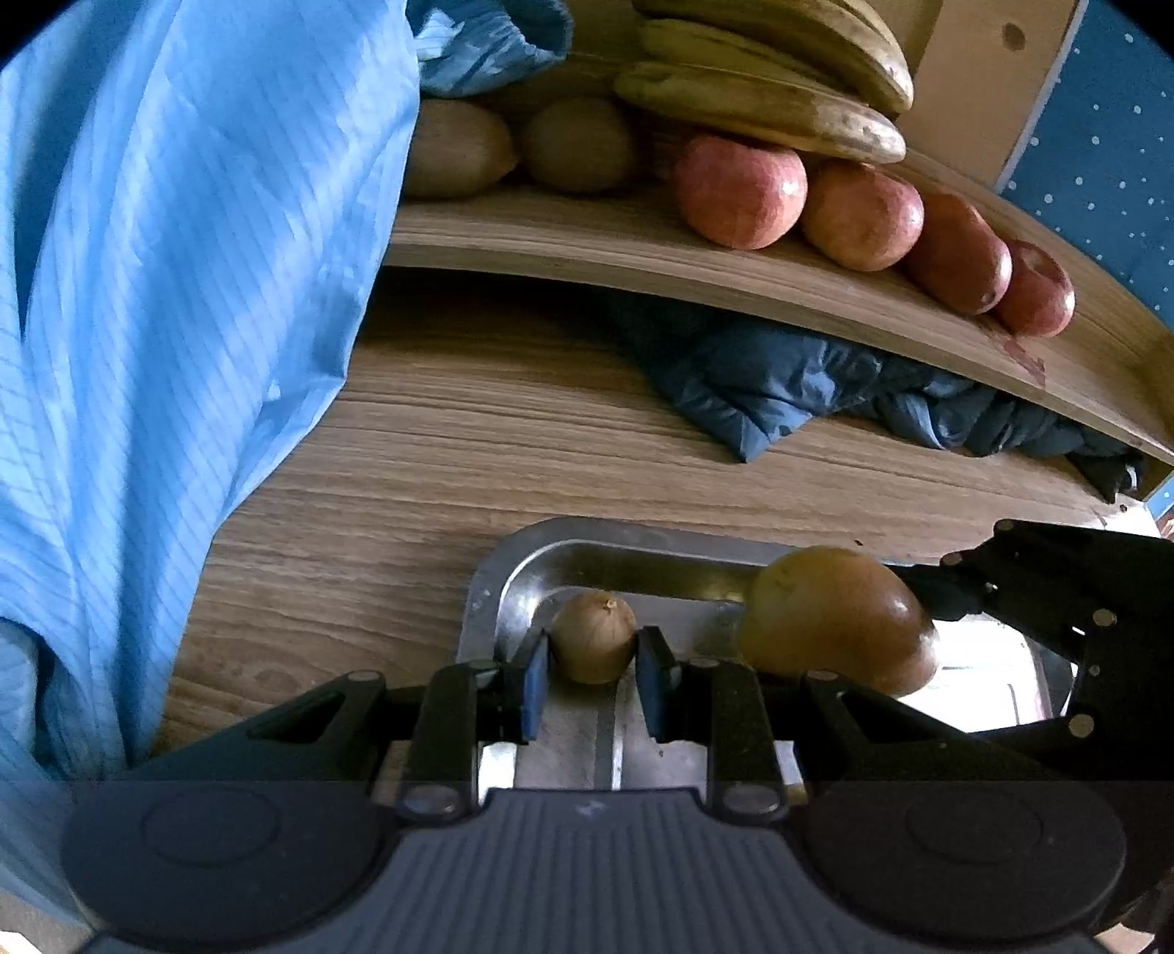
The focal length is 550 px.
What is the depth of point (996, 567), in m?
0.138
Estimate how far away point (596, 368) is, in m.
0.259
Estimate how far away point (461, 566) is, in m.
0.190
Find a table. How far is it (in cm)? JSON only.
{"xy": [456, 456], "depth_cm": 21.6}
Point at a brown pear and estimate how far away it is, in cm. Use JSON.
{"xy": [837, 621], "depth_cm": 14.7}
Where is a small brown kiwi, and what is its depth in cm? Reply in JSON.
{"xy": [593, 637], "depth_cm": 15.4}
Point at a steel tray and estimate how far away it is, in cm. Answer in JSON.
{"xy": [513, 579], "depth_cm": 17.4}
